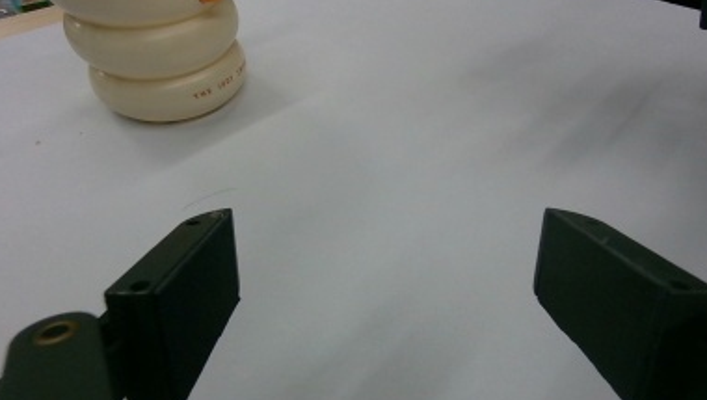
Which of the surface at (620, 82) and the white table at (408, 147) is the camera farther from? surface at (620, 82)
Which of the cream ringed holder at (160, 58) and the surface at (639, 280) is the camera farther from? cream ringed holder at (160, 58)
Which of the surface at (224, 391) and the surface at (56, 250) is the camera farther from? surface at (56, 250)
